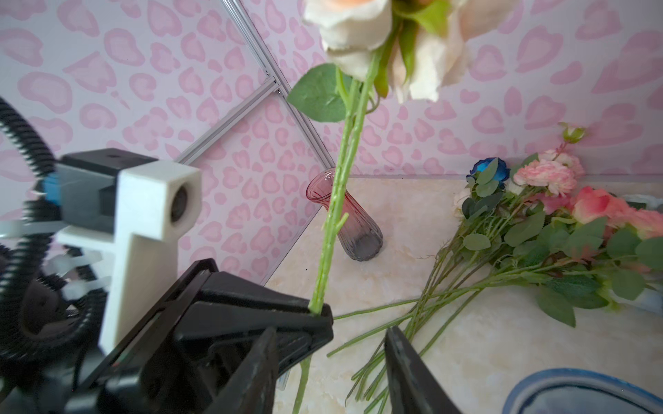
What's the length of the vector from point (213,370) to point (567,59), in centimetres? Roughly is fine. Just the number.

59

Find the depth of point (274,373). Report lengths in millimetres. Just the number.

89

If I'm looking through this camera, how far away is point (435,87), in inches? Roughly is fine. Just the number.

3

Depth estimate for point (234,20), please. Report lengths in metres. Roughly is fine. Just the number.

0.67

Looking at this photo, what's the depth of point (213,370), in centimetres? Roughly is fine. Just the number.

13

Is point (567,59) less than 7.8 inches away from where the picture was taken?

no

